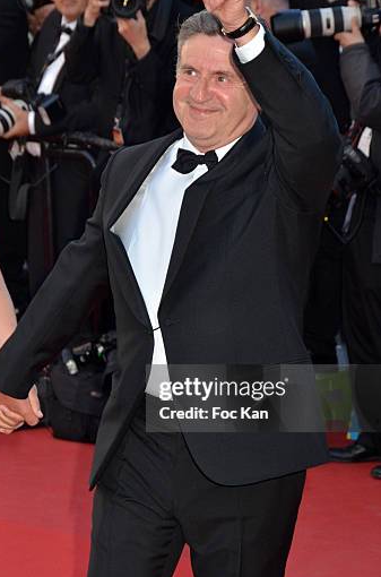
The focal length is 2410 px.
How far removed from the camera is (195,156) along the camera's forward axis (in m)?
5.10

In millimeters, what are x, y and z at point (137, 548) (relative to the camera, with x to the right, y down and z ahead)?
(-107, 525, 4878)

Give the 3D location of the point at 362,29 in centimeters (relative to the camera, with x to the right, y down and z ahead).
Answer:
(72, -109, 1013)

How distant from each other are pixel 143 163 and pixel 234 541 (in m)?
0.88

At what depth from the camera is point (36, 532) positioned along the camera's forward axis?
9.00 metres

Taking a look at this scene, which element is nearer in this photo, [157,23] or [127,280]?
[127,280]

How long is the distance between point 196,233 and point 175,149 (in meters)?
0.33

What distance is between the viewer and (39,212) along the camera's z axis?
1228cm

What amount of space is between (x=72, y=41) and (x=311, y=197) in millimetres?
6887

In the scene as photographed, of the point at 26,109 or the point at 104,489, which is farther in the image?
the point at 26,109

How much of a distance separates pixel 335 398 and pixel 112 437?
252 inches

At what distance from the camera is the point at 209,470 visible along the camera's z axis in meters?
4.81

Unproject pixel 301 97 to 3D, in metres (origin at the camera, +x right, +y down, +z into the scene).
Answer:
(0.21, -0.37, 4.67)

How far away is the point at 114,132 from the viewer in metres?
11.3

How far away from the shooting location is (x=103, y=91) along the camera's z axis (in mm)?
11745

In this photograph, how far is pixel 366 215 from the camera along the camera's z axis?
1040cm

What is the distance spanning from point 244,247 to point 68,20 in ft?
25.1

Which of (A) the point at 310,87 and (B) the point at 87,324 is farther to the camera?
(B) the point at 87,324

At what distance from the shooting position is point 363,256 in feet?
33.9

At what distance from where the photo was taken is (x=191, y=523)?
4860 millimetres

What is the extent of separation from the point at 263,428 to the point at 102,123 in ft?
22.7
